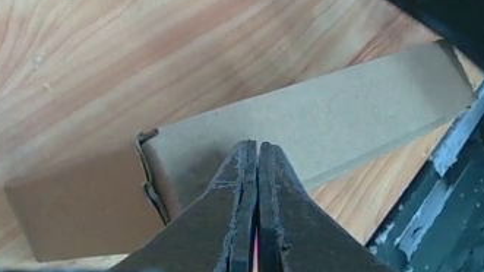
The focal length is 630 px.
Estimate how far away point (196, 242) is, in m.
0.088
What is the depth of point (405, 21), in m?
0.354
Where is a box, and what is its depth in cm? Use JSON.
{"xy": [91, 208], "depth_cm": 17.9}
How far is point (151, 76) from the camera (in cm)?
23.9
